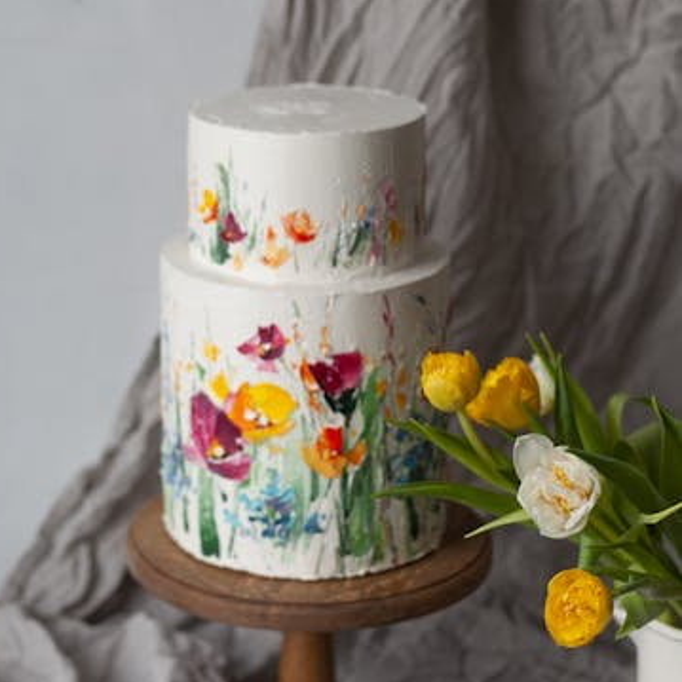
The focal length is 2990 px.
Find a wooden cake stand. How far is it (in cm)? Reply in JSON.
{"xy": [310, 639], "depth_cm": 169.6}
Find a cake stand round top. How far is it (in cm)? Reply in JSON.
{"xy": [306, 595], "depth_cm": 160.7}
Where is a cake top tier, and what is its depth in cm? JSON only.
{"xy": [306, 181], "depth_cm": 158.7}
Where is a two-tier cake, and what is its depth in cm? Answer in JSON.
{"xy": [299, 333], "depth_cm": 159.3}
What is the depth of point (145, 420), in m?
1.833
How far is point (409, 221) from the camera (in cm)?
162.8
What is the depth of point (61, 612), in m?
1.838
